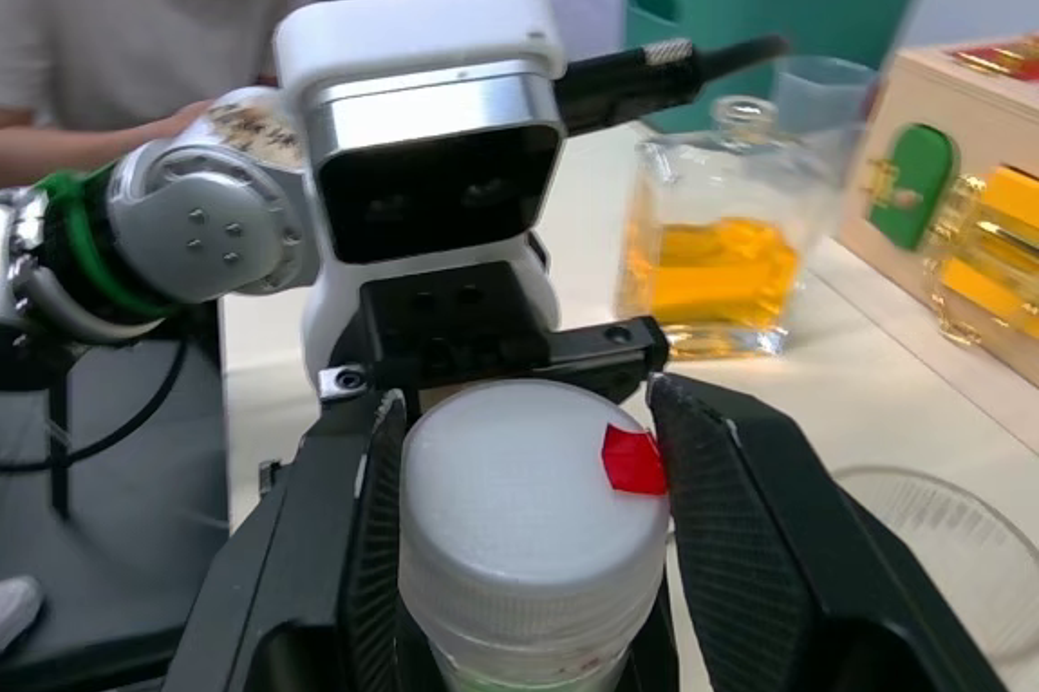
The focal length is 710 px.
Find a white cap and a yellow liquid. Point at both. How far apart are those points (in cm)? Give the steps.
White cap: at (530, 564), depth ≈ 8.9 cm
Yellow liquid: at (716, 279), depth ≈ 37.9 cm
Difference in the image plane ≈ 14.4 cm
Depth difference = 37.9 - 8.9 = 29.0 cm
Straight-line distance = √(difference in the image plane² + depth difference²) = √(14.4² + 29.0²) = 32.4 cm
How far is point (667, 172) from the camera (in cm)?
36.4
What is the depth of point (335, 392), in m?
0.14
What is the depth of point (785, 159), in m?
0.35
